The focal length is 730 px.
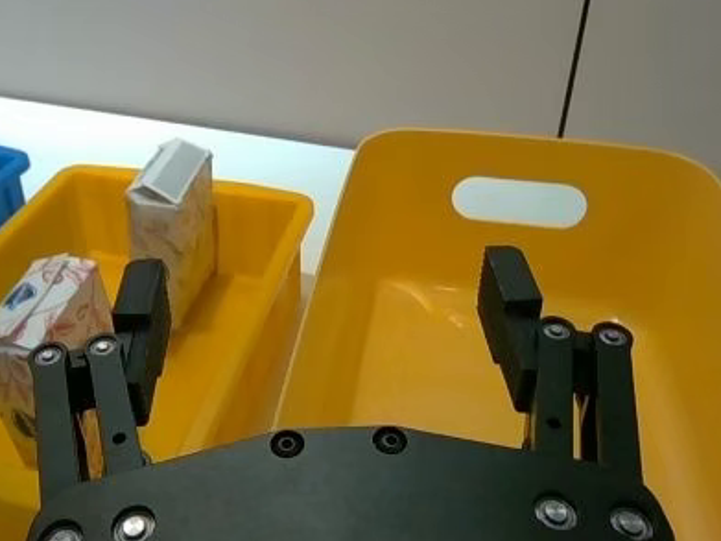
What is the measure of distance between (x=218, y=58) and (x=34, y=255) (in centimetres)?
28.0

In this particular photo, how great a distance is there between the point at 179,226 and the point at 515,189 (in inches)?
12.84

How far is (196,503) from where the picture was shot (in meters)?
0.115

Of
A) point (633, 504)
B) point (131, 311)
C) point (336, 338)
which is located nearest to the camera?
point (633, 504)

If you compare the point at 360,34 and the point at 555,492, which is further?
the point at 360,34

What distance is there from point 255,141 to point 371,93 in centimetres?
12.2

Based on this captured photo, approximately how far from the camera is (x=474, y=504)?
0.116 meters

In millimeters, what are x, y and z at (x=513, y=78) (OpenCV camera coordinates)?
(125, -158, 596)

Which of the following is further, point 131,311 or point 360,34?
point 360,34

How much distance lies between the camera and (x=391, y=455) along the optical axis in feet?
0.403

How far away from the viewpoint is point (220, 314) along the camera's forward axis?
1.571ft

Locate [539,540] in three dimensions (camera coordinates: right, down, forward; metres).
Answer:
(0.026, 0.039, 0.111)

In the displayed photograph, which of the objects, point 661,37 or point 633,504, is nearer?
point 633,504

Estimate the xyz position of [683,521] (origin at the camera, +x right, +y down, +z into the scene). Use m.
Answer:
(0.159, 0.124, 0.386)

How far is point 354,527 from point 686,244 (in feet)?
1.278

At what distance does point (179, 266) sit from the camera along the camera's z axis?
425 millimetres

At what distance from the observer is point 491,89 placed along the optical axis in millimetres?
608

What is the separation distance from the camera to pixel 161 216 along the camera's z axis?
0.398m

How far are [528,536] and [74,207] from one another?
44.9 cm

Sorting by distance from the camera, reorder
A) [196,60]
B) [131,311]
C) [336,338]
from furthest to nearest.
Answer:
[196,60], [336,338], [131,311]

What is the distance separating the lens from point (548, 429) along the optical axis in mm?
147

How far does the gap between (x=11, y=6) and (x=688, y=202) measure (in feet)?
2.022

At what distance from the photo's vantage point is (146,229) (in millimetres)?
404
